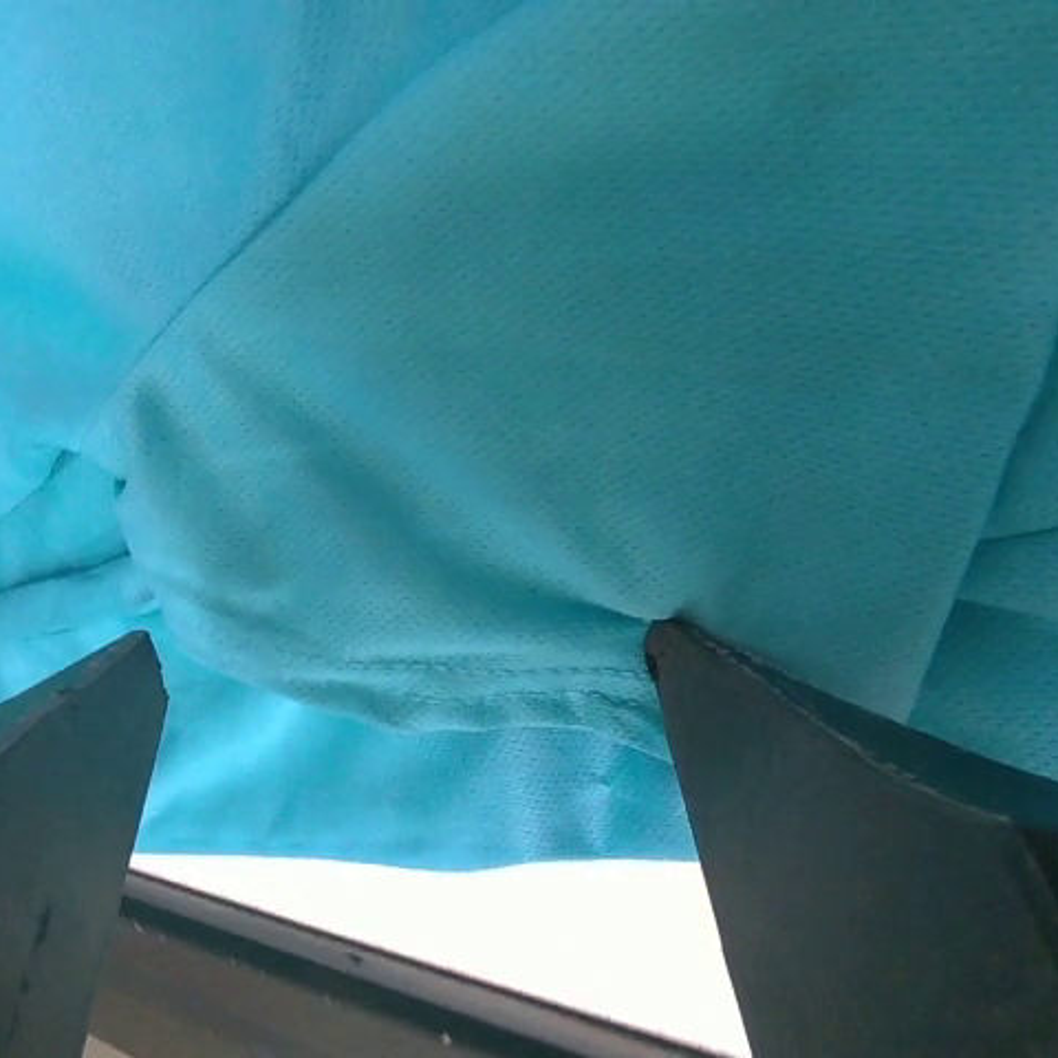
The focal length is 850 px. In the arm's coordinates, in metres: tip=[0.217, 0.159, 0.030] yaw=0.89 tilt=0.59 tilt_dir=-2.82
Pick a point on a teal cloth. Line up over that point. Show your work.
Teal cloth: pixel (384, 353)
Going straight down, the gripper lands at: (446, 619)
Offset right in the picture ≈ -0.016 m
Offset up in the picture ≈ 0.045 m
Picture right, in the arm's axes = (cos(yaw), sin(yaw)) = (cos(0.89), sin(0.89)) = (0.629, 0.777)
Picture up, in the arm's axes = (-sin(yaw), cos(yaw)) = (-0.777, 0.629)
Move = offset right × picture right + offset up × picture up = -0.016 × (0.629, 0.777) + 0.045 × (-0.777, 0.629) = (-0.045, 0.016) m
New position = tip + move = (0.217, 0.159) + (-0.045, 0.016) = (0.172, 0.175) m
Length of the move = √((-0.045)² + 0.016²) = 0.048 m
Already lined up (within 0.02 m)? 0.048 ≥ 0.02, so no
